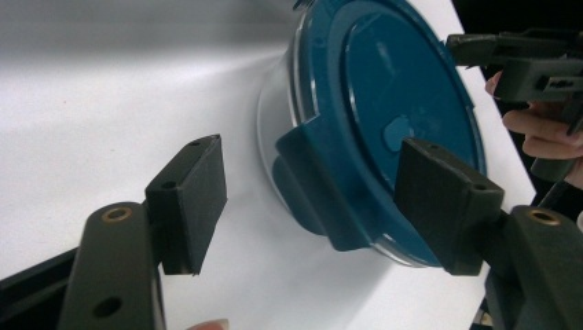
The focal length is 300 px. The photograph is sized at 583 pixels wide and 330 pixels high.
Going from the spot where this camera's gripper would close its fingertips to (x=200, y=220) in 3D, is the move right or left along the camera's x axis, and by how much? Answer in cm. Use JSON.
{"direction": "left", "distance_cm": 2.9}

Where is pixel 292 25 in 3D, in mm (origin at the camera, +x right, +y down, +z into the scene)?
(0, -99, 211)

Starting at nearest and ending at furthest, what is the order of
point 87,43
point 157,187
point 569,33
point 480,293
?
point 157,187 < point 87,43 < point 569,33 < point 480,293

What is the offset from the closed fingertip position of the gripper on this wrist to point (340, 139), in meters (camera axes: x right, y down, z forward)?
(0.013, -0.005, 0.001)

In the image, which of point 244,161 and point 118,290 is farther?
point 244,161

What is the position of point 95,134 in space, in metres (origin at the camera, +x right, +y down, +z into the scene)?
(-0.080, -0.013, 0.120)

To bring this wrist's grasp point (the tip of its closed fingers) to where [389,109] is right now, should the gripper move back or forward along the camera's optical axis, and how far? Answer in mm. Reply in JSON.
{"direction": "forward", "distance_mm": 27}

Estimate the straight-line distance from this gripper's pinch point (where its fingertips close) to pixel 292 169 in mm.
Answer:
8

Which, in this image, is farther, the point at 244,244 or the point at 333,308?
the point at 333,308

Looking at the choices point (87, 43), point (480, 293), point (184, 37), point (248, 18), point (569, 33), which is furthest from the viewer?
point (480, 293)

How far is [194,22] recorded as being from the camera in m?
0.162

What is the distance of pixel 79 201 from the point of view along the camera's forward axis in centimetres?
11.1

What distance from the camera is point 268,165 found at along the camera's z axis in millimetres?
165

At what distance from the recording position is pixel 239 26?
181mm

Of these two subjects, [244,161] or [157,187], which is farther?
[244,161]

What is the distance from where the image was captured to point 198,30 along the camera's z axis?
0.163 metres

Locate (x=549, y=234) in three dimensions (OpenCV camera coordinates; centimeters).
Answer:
(5.2, 1.4, 6.0)

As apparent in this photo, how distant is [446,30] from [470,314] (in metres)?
0.349

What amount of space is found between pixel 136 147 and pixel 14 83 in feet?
0.150

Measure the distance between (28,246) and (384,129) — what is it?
0.137m

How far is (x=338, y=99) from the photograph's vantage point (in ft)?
0.364

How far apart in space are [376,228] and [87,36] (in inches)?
5.65

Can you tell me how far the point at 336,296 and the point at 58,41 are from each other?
184 mm

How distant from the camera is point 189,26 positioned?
6.29 inches

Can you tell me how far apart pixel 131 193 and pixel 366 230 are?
0.095m

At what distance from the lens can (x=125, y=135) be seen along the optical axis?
0.127 meters

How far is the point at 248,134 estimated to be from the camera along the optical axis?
0.545 feet
